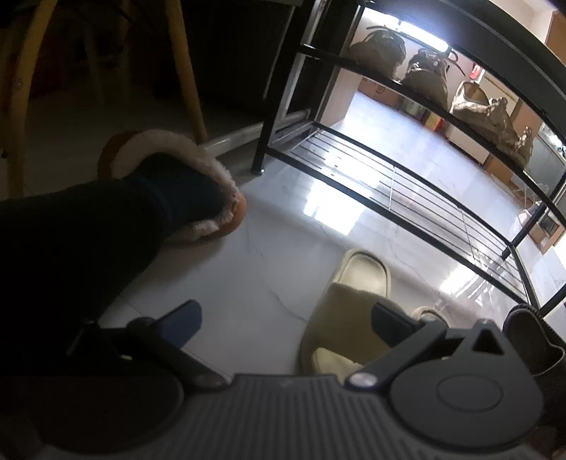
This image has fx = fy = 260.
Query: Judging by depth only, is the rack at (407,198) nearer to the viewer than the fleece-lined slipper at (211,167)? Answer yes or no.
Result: no
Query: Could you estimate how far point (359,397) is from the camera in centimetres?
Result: 5.2 cm, roughly.
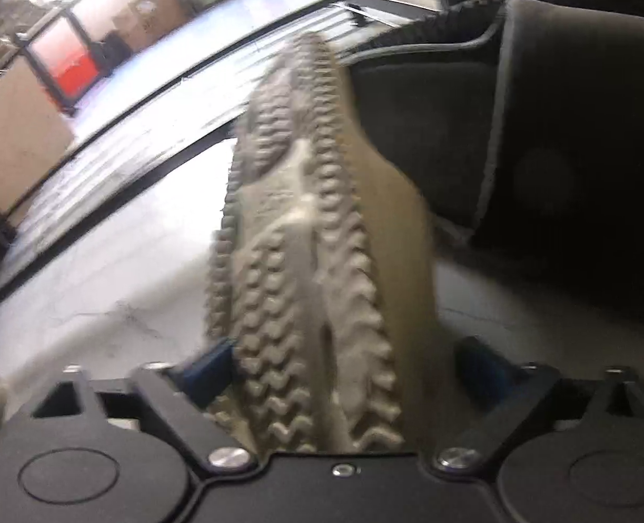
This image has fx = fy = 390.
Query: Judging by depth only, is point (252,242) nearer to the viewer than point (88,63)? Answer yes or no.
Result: yes
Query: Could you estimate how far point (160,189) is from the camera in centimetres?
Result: 38.7 cm, roughly.
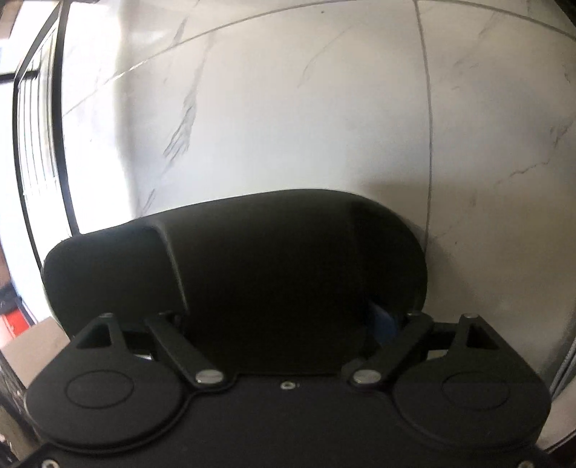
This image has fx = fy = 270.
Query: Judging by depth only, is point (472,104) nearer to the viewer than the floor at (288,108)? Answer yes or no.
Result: yes
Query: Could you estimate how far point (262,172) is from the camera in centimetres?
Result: 16.5 cm, roughly.
